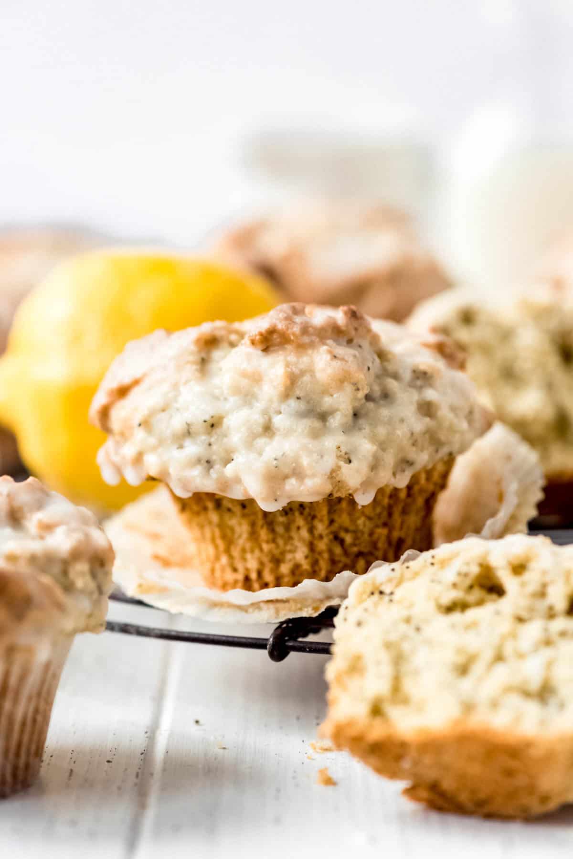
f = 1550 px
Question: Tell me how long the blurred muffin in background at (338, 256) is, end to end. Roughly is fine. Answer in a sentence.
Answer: The span of the blurred muffin in background at (338, 256) along its longest direction is 7 cm.

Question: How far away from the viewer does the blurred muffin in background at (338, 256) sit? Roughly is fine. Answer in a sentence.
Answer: The camera's distance to the blurred muffin in background at (338, 256) comes out to 49 cm.

